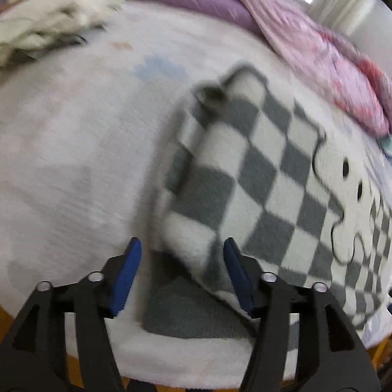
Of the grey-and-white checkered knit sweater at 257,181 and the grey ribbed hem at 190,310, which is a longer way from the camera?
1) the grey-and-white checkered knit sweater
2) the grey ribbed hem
1
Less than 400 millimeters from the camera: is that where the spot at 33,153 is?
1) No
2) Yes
2
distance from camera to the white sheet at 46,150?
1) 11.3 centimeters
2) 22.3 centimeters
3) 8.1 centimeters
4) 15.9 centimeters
4
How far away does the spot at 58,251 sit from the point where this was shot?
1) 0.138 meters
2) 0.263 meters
1
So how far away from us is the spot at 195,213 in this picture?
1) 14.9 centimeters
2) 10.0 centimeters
1
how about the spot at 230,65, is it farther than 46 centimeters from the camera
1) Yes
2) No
2
